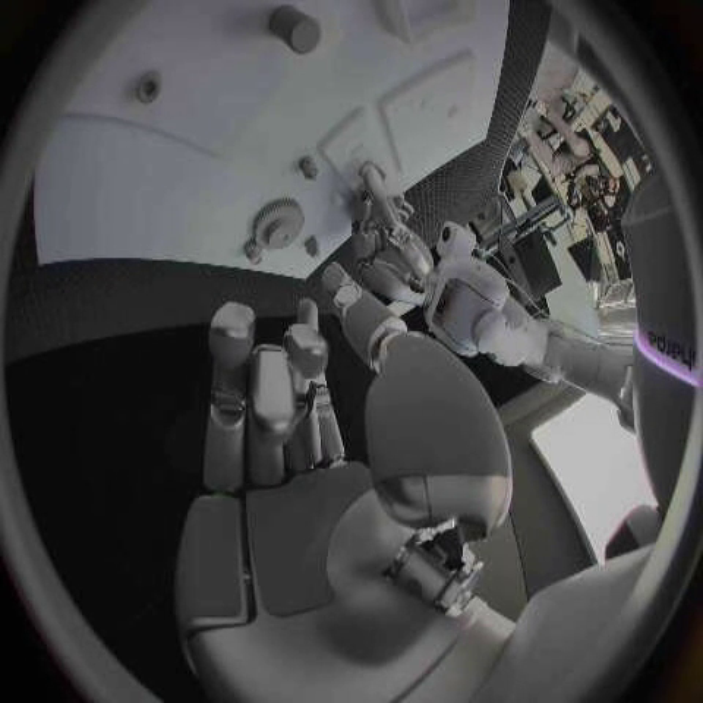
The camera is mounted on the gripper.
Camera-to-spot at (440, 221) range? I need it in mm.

447

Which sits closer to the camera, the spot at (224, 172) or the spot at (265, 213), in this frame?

spot at (224, 172)

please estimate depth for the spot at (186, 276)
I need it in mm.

186

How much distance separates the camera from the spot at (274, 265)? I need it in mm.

282

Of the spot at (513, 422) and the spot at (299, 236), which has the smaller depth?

spot at (299, 236)

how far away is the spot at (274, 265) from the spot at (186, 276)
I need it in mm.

130

